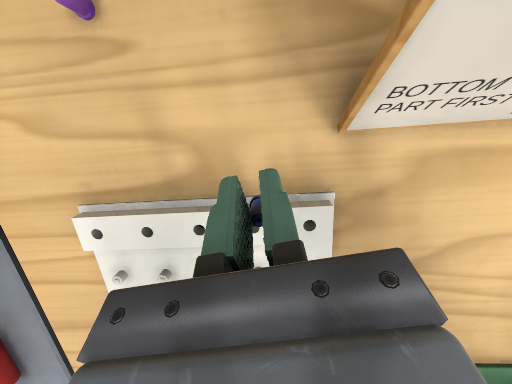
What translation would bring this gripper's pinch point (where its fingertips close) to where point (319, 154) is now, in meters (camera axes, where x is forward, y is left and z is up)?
(0.055, -0.056, 0.036)

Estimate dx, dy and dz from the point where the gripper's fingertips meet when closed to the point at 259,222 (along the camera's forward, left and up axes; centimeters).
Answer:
(-0.3, -0.3, -1.5)

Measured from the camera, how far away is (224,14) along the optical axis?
158 mm

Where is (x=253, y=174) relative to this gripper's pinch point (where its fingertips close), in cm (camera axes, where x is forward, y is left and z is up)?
(6.4, 0.2, 1.9)

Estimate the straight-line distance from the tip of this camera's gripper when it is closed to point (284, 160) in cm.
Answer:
7.1

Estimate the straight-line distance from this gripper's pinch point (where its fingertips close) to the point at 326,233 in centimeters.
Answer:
9.3

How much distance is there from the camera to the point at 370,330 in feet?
0.163

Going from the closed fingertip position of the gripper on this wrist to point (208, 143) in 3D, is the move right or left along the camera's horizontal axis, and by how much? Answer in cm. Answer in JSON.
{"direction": "left", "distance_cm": 4.1}

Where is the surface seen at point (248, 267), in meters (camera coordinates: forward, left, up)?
(0.100, 0.004, -0.036)

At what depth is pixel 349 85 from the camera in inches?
6.62

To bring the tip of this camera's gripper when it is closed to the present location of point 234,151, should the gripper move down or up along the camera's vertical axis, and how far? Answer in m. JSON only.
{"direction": "up", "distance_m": 0.039}

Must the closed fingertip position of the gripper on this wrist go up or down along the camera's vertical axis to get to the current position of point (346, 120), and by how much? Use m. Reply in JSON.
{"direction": "up", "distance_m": 0.055}

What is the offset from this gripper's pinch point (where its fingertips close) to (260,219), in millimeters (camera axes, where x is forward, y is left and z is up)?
(-2, -3, -14)

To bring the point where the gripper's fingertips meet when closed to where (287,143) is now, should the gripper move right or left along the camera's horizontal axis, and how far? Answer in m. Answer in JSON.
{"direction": "right", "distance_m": 0.028}

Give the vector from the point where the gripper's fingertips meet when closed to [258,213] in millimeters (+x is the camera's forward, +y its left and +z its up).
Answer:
(-5, -2, -10)

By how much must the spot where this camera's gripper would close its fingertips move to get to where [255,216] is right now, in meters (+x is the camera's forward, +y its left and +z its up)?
(-0.004, 0.000, -0.012)

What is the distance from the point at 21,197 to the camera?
0.216m

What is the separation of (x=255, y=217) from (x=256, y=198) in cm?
2.1
